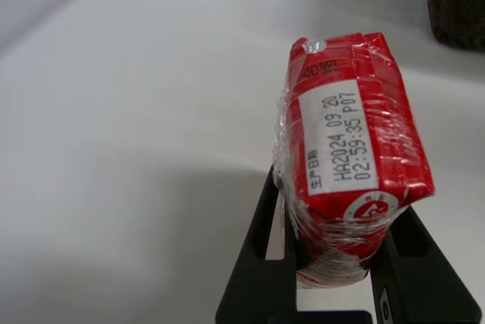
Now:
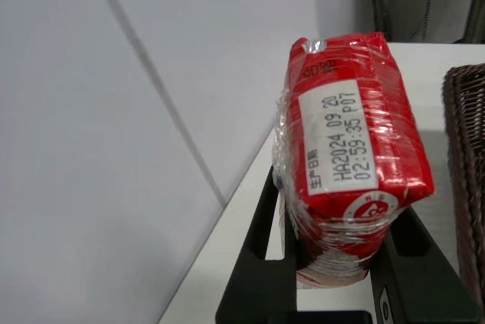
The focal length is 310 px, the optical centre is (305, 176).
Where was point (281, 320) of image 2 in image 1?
on the gripper
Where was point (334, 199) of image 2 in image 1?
on the gripper
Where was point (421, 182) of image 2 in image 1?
on the gripper
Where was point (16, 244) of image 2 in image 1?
out of view
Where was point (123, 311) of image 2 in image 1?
out of view
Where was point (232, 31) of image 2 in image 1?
out of view
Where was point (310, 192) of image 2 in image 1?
on the gripper
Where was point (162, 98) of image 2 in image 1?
out of view
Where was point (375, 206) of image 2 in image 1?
on the gripper
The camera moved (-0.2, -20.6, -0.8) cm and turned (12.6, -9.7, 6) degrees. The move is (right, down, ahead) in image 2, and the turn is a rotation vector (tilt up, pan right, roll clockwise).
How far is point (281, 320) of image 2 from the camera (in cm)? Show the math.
Same point in image 1: it moves with the camera, so can't triangulate
Depth ≈ 6.1 cm
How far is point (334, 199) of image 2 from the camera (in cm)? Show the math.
Same point in image 1: it moves with the camera, so can't triangulate
Depth ≈ 6.0 cm
